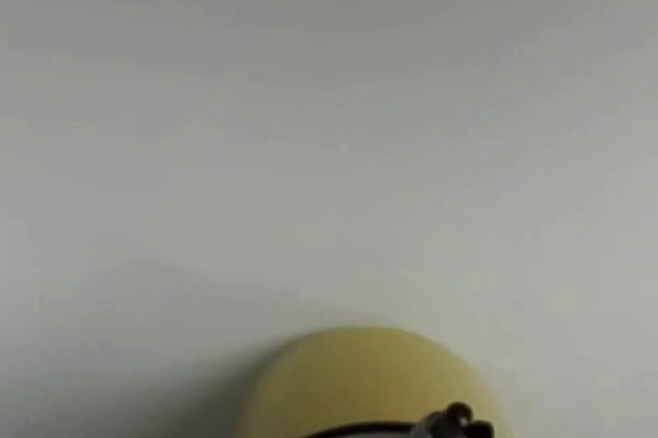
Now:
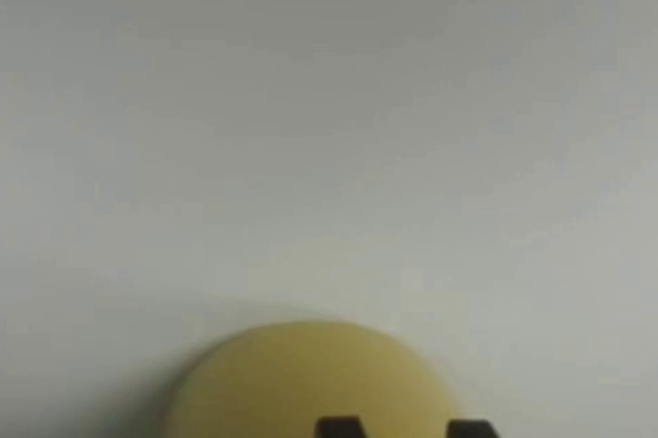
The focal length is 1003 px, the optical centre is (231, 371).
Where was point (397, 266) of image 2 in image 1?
[448, 279]
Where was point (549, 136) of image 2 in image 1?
[586, 176]
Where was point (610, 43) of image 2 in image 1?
[643, 100]
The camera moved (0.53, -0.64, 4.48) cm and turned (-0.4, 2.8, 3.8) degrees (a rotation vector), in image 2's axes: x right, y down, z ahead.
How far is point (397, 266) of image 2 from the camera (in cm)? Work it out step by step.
Match in image 1: (448, 279)
Lens distortion: small
Corrected for the turn = (448, 279) rotated by (0.4, -2.8, -3.8) degrees = (391, 260)
Parallax in x = 391 - 397 = -6 px, too small to triangulate
Estimated depth ≈ 25.7 cm
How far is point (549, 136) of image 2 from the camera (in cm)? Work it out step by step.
Match in image 1: (586, 176)
Lens distortion: small
Corrected for the turn = (586, 176) rotated by (0.4, -2.8, -3.8) degrees = (519, 151)
Parallax in x = 519 - 549 = -30 px
Pixels from centre = 519 - 231 = 288 px
Depth = (focal length × move right - pixels from centre × move ahead) / parallax = (1003 × 0.53 - 288 × 4.48) / (-30) = (531.59 - 1290.24) / (-30) = -758.65 / (-30) = 25.3 cm
